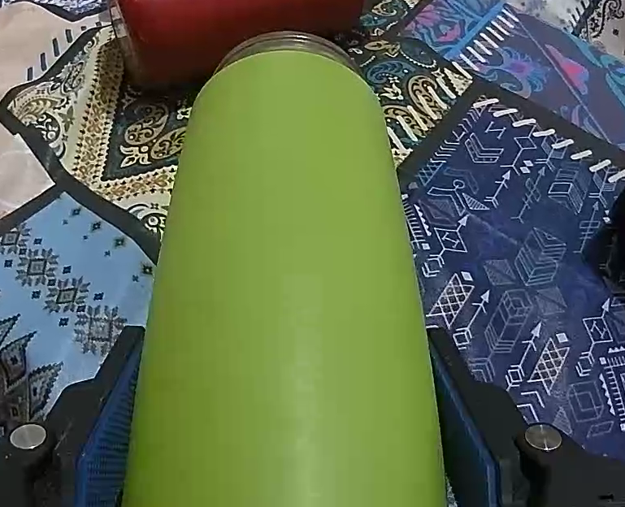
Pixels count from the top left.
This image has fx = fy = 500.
Operator: Can you see whether the green cup at (288, 311) or the patterned quilt at (524, 246) is farther from the camera?
A: the green cup
B: the patterned quilt
Robot: B
Operator: I need to know if the point at (289, 265) is closer than 6 in to the camera.
A: No
B: Yes
Robot: B
Operator: Tell me the distance between the camera and the point at (250, 447).
A: 6.2 in
B: 3.0 in
Robot: B
Operator: Range to the point at (136, 212)?
A: 6.5 in
B: 14.1 in
C: 3.0 in
D: 1.4 in
Robot: A
Operator: Judge whether the point at (123, 442) lies more than 1.5 in away from the camera.
A: No
B: Yes
Robot: B
